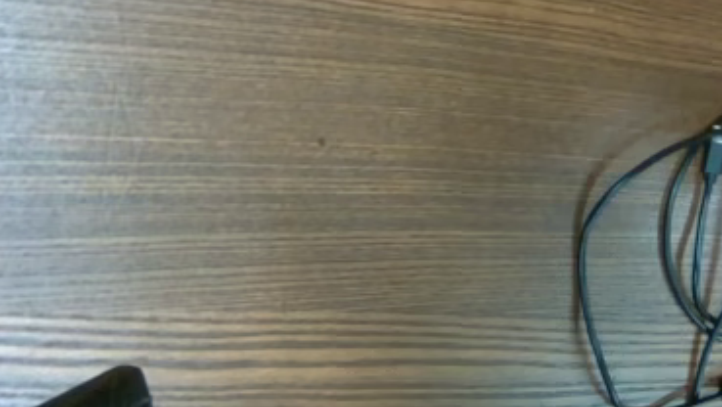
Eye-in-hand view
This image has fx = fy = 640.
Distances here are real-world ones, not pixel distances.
Point (417, 106) and point (423, 220): distance?
Answer:
4.7 cm
How far is point (229, 108) from me, looking through this camera?
Answer:
24.1 cm
Give me the range from the camera to point (597, 79).
Answer:
26.6 cm
i need the depth for point (282, 32)
Answer:
24.0 cm
Please estimate how far point (554, 89) lies from point (593, 4).
Answer:
4.0 cm
Estimate the true distance between point (229, 108) and point (597, 79).
Answer:
15.4 cm
Guess how far point (423, 220) is from the lens.
Answer:
26.3 cm
